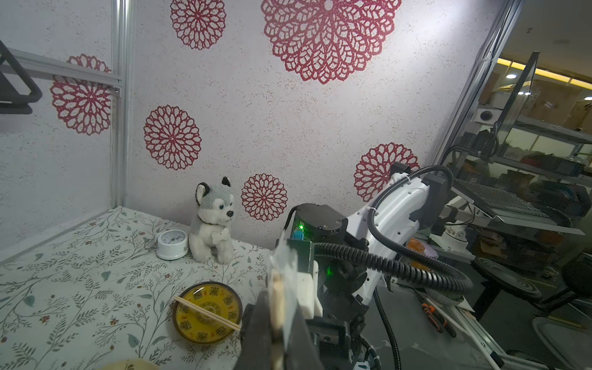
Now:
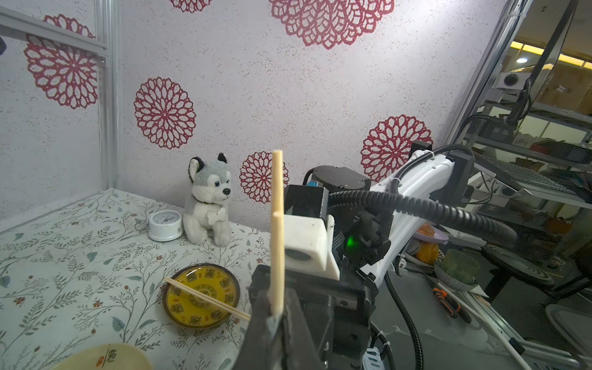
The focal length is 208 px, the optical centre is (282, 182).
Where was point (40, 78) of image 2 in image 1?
[62, 111]
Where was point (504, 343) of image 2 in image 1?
[486, 356]
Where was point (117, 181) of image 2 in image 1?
[125, 199]
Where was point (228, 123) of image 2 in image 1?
[232, 147]
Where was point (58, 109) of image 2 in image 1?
[75, 137]
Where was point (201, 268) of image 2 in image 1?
[206, 286]
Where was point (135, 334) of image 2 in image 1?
[149, 350]
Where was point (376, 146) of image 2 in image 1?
[368, 170]
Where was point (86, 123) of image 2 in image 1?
[99, 147]
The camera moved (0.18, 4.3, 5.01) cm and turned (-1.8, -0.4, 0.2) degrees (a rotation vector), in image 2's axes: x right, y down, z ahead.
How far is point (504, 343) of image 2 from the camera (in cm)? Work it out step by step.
Same point in image 1: (486, 356)
Lens distortion: small, but non-square pixels can throw off triangulation
Estimated depth ~ 51.1 cm
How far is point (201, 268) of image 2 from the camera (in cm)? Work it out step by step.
Same point in image 1: (206, 286)
Lens distortion: small, but non-square pixels can throw off triangulation
Estimated depth ~ 49.7 cm
